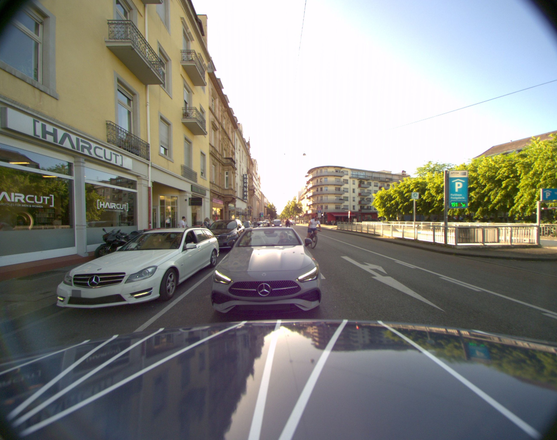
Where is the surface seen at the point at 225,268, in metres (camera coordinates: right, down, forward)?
(-0.93, 0.81, 3.40)

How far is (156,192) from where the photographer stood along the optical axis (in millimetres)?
13299

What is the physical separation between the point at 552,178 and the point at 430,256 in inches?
526

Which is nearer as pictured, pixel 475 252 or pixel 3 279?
pixel 3 279

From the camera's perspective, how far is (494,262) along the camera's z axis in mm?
7608

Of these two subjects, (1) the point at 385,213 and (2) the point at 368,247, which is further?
(1) the point at 385,213

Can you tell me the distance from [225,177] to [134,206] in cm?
1511

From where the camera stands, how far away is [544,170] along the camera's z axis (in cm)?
1251

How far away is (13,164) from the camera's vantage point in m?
6.80

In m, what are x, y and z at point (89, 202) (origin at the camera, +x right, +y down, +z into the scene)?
(-31.55, -3.30, 32.44)

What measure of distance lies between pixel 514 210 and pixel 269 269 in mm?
24089

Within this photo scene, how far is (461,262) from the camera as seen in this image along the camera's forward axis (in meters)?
7.69

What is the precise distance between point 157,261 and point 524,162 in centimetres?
2532

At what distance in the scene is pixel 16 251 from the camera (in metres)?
5.20

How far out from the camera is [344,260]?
7.93m

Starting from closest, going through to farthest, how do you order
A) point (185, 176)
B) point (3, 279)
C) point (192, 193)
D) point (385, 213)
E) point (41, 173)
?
point (3, 279) → point (41, 173) → point (185, 176) → point (192, 193) → point (385, 213)

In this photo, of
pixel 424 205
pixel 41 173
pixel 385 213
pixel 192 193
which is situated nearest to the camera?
pixel 41 173

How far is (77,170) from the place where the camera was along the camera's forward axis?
21.6 feet

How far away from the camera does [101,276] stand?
3427 mm

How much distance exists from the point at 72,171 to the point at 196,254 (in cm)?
548

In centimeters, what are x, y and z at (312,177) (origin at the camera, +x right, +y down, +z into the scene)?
(1064, -1445, 6310)

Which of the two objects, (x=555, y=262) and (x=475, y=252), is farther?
(x=475, y=252)

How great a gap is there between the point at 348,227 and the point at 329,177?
40.2 m
